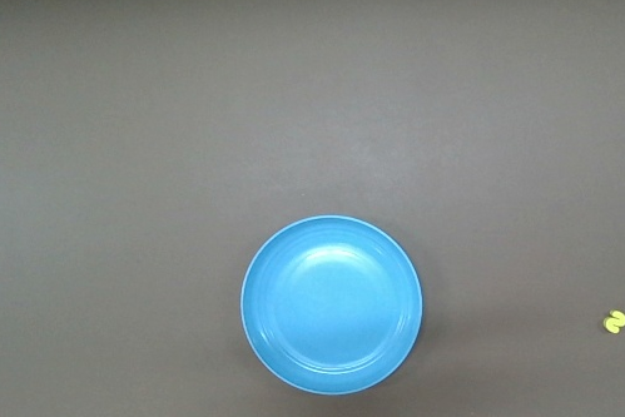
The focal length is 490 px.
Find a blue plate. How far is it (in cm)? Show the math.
Pixel: (331, 294)
Edges: (242, 304), (421, 304)
Apparent size = 421 - 242 = 179 px
True size ≈ 19.6 cm
Distance = focal length × true size / apparent size = 490 × 19.6 / 179 = 53.7 cm
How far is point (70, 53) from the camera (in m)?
0.529
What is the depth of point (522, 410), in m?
0.564
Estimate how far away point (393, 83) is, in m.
0.532
